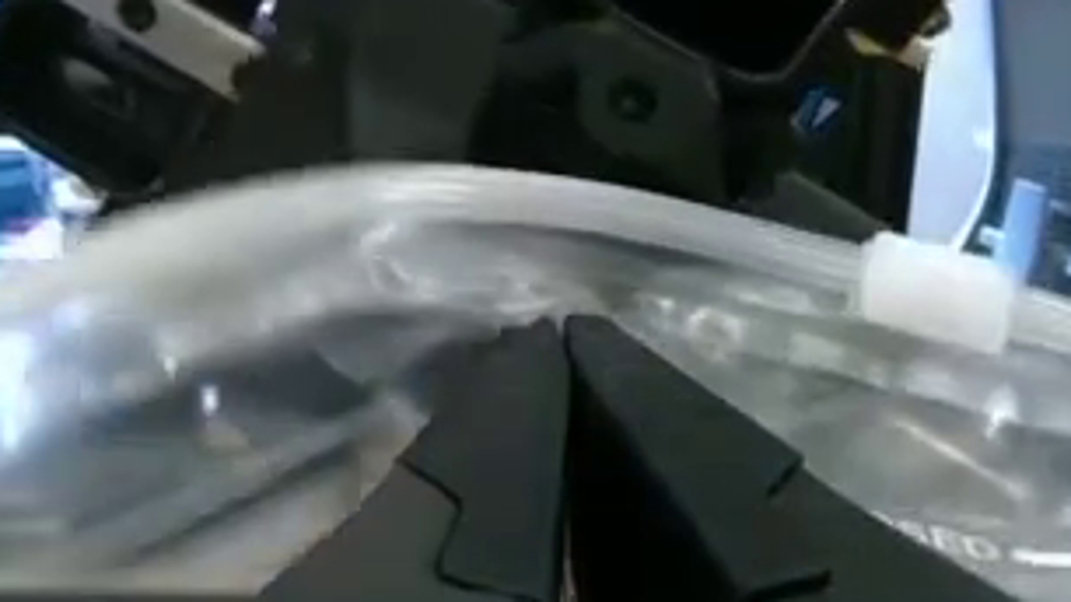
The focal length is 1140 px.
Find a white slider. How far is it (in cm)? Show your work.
Location: (936, 281)
Endpoints: (924, 338), (947, 246)
Span in the image = √((947 − 924)² + (338 − 246)²) = 95 px
Real span ≈ 1.3 cm
Distance = focal length × real span ÷ span in the image = 1140 × 1.3 ÷ 95 = 15.6 cm
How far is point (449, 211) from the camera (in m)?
0.133
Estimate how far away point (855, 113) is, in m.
0.570
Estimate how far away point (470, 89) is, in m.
0.149
